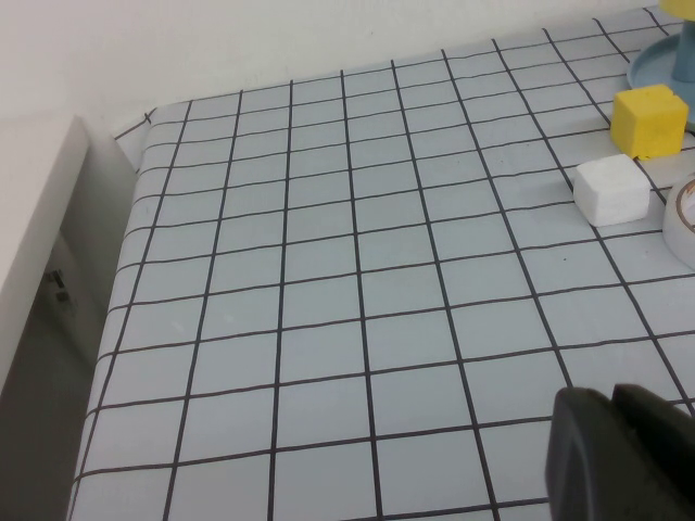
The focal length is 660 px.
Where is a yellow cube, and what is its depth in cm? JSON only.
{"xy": [648, 121], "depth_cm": 42.4}
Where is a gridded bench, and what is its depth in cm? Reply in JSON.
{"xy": [327, 305], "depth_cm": 36.9}
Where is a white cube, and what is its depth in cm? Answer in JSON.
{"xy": [610, 190], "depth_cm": 38.3}
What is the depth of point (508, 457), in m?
0.28
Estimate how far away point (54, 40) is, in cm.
57.3
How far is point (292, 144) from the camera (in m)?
0.53
